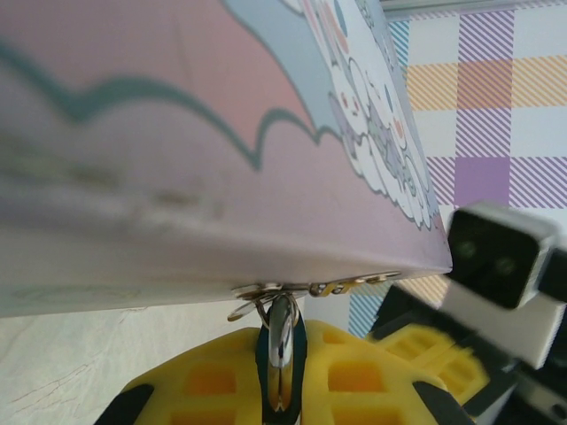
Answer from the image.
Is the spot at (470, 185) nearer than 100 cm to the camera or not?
yep
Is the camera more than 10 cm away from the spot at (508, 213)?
yep
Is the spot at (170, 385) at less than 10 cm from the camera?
yep
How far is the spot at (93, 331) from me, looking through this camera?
14.8 cm
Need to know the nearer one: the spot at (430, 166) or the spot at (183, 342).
the spot at (183, 342)
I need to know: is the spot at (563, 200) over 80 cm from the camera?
nope
